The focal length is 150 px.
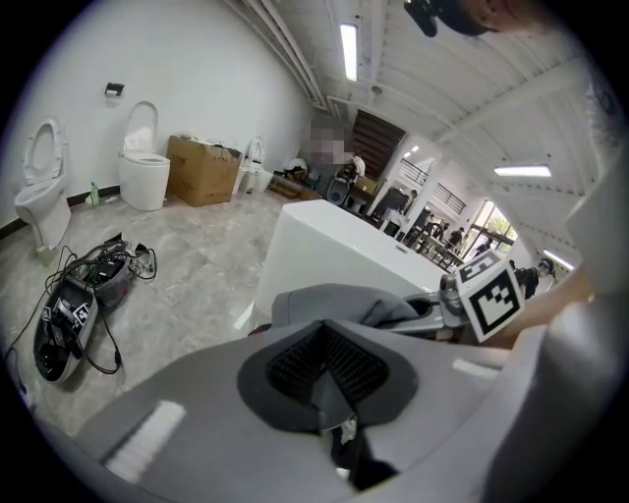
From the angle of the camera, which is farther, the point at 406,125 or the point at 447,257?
the point at 447,257

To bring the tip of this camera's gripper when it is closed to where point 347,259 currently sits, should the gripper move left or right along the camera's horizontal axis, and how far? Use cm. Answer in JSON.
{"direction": "right", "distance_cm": 9.3}

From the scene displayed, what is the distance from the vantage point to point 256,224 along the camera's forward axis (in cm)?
152.1

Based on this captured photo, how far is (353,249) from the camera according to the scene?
482 mm

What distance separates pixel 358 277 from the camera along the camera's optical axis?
507 mm

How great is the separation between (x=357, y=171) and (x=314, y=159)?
7.724 feet

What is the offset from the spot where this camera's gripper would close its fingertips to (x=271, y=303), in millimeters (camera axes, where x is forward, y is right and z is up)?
(578, -234, -207)

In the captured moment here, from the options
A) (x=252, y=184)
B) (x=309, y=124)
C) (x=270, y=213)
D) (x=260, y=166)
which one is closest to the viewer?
(x=270, y=213)

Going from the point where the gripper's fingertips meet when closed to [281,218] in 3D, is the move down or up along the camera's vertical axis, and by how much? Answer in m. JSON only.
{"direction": "up", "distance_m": 0.170}

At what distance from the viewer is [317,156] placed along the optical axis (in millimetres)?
3942

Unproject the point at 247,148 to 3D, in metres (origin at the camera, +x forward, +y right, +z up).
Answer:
(2.259, -1.295, 1.869)

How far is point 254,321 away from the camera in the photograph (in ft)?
2.202

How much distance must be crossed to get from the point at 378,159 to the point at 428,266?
408.8cm

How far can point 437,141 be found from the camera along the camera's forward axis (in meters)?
2.217

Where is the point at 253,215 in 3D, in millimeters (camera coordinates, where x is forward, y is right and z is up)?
(1665, -773, 415)

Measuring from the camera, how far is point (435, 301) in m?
0.161

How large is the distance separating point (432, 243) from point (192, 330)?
425.9cm

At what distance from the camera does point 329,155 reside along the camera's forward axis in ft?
12.517

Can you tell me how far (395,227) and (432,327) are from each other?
309.5 cm

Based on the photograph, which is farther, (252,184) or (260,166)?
(260,166)

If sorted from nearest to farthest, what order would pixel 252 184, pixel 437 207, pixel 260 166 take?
1. pixel 252 184
2. pixel 260 166
3. pixel 437 207

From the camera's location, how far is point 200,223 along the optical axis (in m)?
1.098

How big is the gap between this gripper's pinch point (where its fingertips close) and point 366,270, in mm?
413

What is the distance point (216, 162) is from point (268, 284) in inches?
55.78

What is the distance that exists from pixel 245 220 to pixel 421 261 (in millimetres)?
1670

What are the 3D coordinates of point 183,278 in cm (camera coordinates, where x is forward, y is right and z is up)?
(64.4, -74.1, -15.6)

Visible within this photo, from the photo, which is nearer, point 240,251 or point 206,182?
point 240,251
